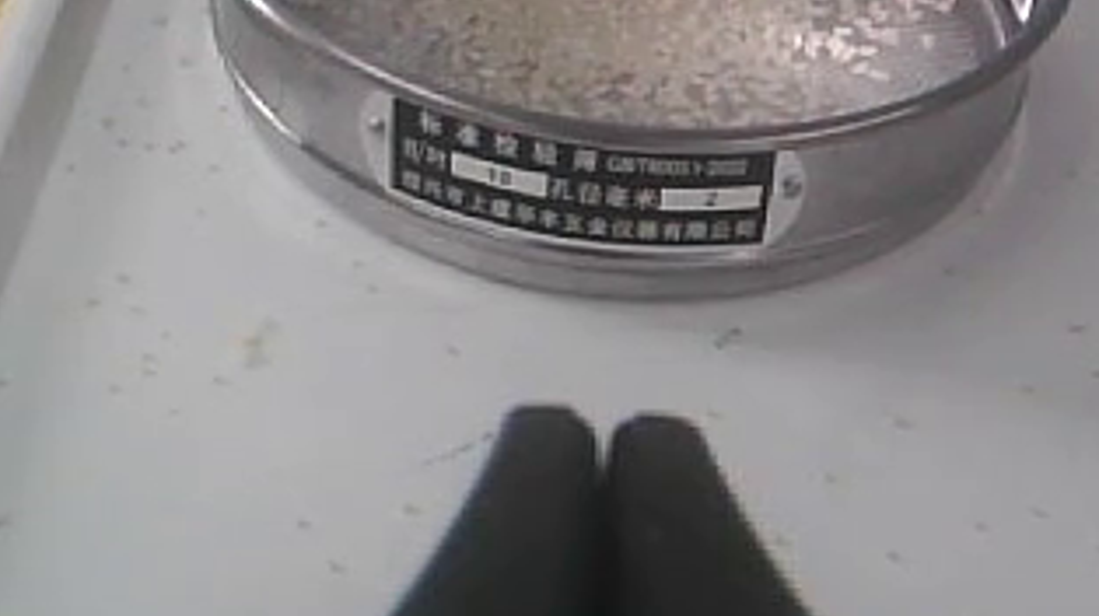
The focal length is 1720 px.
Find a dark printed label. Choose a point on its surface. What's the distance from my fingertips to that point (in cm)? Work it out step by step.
Where the fingertips would meet: at (594, 544), depth ≈ 12.0 cm
Dark printed label: at (642, 201), depth ≈ 33.2 cm
Forward = object depth - fingertip depth = 33.2 - 12.0 = 21.2 cm
Right of the fingertips ≈ 0.8 cm
Down from the fingertips ≈ -1.0 cm
Distance = √(forward² + right² + down²) = √(21.2² + 0.8² + (-1.0)²) = 21.2 cm
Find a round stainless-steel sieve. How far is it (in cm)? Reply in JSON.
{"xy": [561, 201], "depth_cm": 33.4}
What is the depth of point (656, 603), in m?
0.087
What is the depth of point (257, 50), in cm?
35.4
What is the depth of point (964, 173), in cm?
37.3
